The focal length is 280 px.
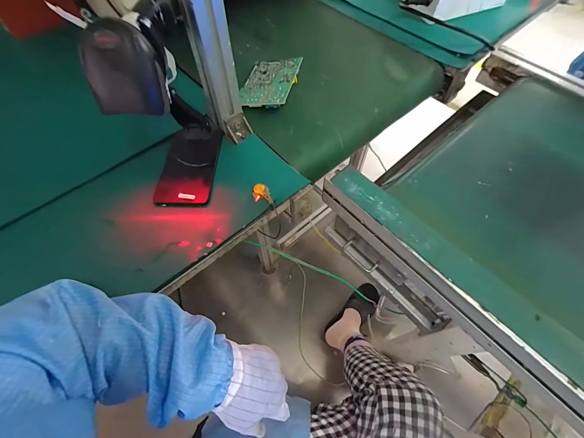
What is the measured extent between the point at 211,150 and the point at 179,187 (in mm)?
86

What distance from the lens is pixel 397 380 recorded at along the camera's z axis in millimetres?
503

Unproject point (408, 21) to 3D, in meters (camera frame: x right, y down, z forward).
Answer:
(0.257, -0.435, 0.619)

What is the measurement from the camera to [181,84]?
494mm

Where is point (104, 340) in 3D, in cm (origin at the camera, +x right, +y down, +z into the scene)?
(-17.2, 11.1, 25.7)

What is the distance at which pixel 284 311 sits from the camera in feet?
3.573

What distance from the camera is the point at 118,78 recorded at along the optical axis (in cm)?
27.1

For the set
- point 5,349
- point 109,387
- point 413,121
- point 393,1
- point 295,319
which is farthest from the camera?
point 295,319

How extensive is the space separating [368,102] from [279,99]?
0.558 feet

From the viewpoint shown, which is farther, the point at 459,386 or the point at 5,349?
the point at 459,386

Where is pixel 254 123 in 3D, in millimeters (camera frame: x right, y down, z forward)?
(-63, -161, 472)

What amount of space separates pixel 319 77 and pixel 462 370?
1.094 metres

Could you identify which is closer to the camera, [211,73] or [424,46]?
[211,73]

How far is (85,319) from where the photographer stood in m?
0.271

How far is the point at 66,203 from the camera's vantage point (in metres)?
0.428

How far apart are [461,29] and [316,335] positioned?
100.2cm

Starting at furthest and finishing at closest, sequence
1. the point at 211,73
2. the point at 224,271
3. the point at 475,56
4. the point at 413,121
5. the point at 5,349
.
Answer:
the point at 224,271 → the point at 413,121 → the point at 475,56 → the point at 211,73 → the point at 5,349

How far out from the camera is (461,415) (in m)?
0.983

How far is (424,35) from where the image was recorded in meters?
0.597

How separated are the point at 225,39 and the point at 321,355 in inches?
39.74

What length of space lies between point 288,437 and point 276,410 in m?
0.168

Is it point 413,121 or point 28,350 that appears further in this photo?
point 413,121

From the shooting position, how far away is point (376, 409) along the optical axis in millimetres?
469
